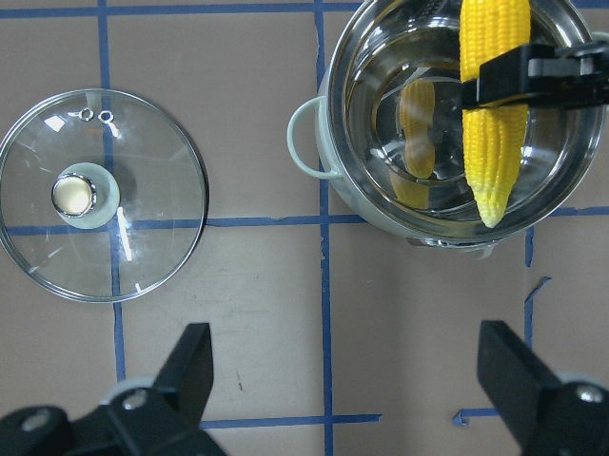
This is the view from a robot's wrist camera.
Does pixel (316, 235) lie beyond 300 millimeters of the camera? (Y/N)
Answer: Y
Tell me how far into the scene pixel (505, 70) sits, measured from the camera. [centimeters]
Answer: 25.8 centimeters
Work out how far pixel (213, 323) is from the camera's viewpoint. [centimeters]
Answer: 50.7 centimeters
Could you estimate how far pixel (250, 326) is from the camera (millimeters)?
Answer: 508 millimeters
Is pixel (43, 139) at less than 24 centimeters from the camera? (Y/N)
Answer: N
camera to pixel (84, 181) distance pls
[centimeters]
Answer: 42.8 centimeters
